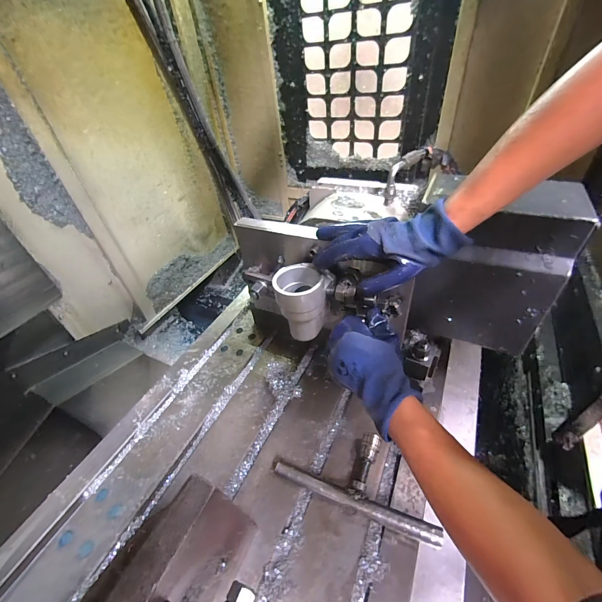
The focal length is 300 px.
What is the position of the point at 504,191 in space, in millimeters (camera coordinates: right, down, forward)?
(208, -113, 303)

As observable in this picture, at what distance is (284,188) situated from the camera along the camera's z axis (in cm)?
145.2

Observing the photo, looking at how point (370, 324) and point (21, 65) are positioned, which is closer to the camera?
point (370, 324)

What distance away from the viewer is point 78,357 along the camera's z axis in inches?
41.03

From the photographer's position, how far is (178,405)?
58.4 centimetres

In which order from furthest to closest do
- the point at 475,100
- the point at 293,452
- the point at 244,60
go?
the point at 244,60, the point at 475,100, the point at 293,452

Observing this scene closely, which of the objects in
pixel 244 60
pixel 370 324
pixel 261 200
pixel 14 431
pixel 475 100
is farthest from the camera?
pixel 261 200

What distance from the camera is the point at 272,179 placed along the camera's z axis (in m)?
1.453

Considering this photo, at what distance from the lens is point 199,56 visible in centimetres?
116.2

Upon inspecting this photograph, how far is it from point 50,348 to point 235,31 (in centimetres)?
131.1

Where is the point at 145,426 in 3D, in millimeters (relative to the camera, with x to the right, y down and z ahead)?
(-292, 236, 556)

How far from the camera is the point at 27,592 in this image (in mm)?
395

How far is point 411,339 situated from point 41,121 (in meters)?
1.094

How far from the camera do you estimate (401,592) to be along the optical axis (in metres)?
0.367

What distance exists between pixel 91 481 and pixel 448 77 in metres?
1.414

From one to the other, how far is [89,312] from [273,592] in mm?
1034

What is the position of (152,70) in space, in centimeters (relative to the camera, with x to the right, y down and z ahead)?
(-52.5, -81.4, 104.6)

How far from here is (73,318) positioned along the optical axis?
1011mm

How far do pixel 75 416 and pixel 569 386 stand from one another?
1.322 metres

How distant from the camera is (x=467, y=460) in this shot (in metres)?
0.271

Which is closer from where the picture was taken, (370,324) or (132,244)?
(370,324)

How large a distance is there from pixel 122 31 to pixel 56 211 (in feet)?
1.993

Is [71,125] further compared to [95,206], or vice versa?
[95,206]
